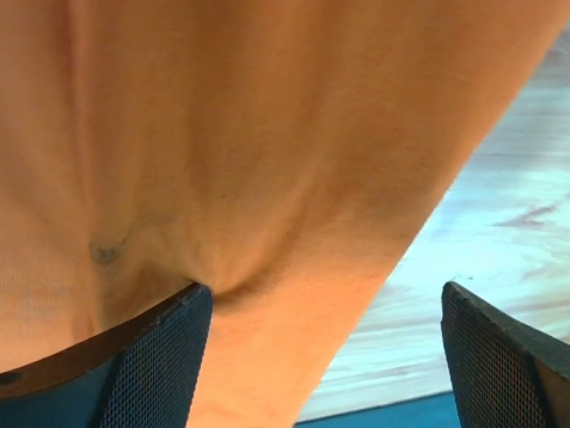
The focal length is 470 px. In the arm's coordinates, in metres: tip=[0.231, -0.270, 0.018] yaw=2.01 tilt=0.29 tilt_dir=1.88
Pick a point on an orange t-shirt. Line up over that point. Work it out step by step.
Orange t-shirt: at (243, 115)
Going straight down, the gripper lands at: (319, 277)
Error right in the image ≈ -0.016 m
Error up in the image ≈ 0.065 m
Image right, in the arm's axes = (cos(yaw), sin(yaw)) = (cos(2.01), sin(2.01)) = (-0.425, 0.905)
Image up, in the arm's axes = (-sin(yaw), cos(yaw)) = (-0.905, -0.425)
Move = error right * image right + error up * image up = -0.016 * (-0.425, 0.905) + 0.065 * (-0.905, -0.425) = (-0.052, -0.042) m
Target = tip + move = (0.231, -0.270) + (-0.052, -0.042) = (0.179, -0.312) m
Length of the move = sqrt((-0.052)^2 + (-0.042)^2) = 0.067 m
Lined up before the move (within 0.02 m)? 0.067 >= 0.02, so no
